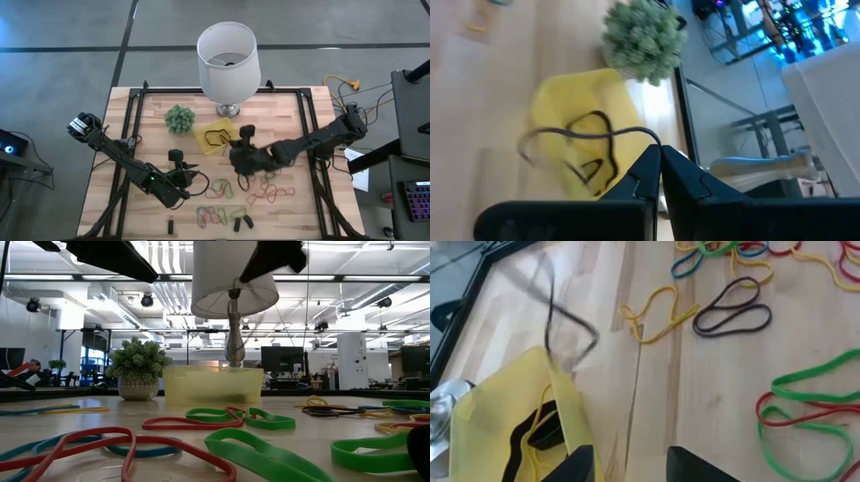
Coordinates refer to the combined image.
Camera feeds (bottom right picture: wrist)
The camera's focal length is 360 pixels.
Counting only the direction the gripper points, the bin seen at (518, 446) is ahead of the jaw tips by twenty-four centimetres.
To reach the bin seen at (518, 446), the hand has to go left.
